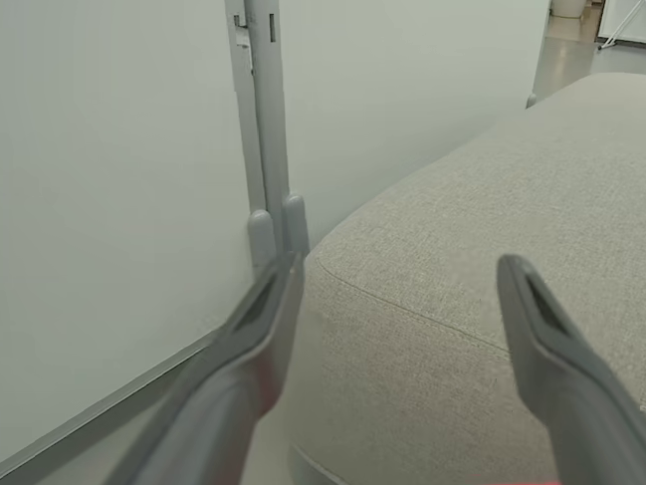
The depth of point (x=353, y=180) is 87.6 centimetres.
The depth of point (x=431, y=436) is 36.4 centimetres.
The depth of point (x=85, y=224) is 55.0 centimetres.
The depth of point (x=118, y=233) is 58.2 centimetres.
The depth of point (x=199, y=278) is 69.0 centimetres.
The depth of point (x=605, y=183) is 47.8 centimetres.
